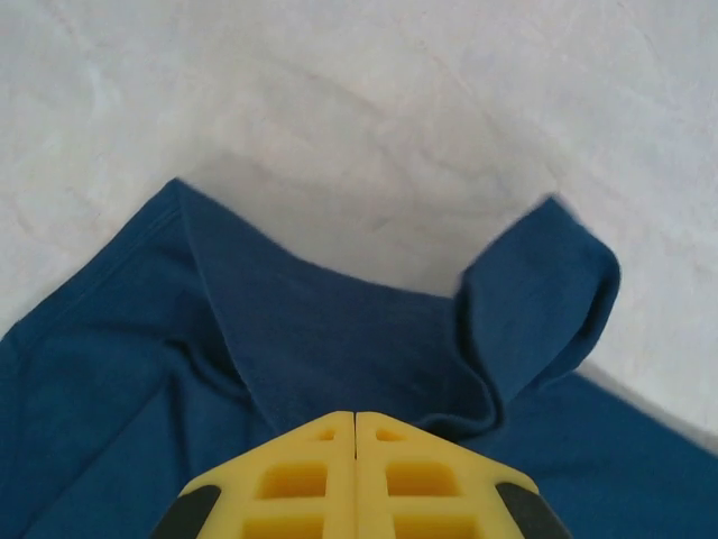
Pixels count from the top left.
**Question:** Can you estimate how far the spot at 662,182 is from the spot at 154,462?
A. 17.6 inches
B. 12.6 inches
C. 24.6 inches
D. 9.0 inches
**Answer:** B

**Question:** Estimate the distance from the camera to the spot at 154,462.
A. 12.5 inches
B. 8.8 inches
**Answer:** B

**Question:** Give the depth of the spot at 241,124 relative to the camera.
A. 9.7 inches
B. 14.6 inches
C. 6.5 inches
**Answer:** A

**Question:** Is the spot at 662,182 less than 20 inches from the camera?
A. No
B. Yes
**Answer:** B

